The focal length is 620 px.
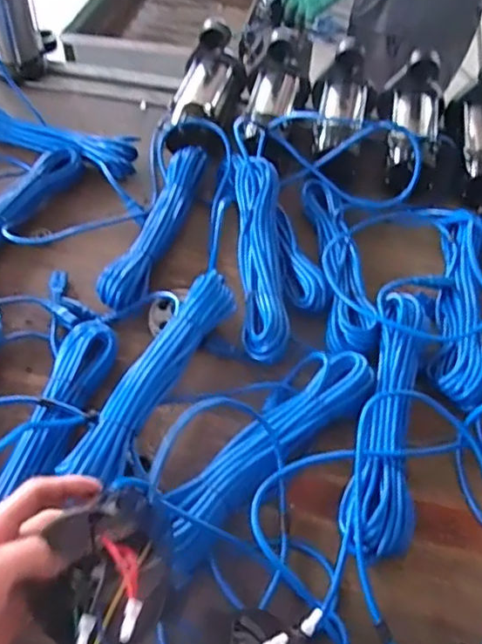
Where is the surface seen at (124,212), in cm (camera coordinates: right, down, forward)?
(-19.0, -17.9, 99.3)

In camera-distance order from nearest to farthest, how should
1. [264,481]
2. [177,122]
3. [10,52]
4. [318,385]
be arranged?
[264,481], [318,385], [177,122], [10,52]

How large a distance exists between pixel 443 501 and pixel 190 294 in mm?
409

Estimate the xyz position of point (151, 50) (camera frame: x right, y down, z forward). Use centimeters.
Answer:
(-23.2, -70.3, 156.6)

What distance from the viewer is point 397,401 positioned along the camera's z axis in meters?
0.77

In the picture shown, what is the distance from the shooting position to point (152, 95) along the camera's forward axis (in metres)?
1.28

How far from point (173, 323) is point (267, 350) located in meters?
0.13

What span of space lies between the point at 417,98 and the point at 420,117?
0.155 feet

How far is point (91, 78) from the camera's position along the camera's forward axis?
52.52 inches

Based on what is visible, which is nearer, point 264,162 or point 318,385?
point 318,385

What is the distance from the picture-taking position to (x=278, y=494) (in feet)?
2.35

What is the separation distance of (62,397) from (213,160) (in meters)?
0.54

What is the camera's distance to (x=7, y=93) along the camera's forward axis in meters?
1.27

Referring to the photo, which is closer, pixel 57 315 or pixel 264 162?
pixel 57 315

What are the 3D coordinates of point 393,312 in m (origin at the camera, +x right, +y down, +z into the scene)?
(0.210, -0.014, 0.859)

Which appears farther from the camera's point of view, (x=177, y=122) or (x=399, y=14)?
(x=399, y=14)

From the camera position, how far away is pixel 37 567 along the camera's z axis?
1.287 ft

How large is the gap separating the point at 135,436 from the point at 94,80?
922mm

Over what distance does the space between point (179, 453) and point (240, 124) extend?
22.29 inches

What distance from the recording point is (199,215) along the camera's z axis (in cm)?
103.6

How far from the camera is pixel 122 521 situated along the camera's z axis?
465 millimetres

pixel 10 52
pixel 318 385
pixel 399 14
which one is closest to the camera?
pixel 318 385

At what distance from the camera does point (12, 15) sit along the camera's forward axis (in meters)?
1.18
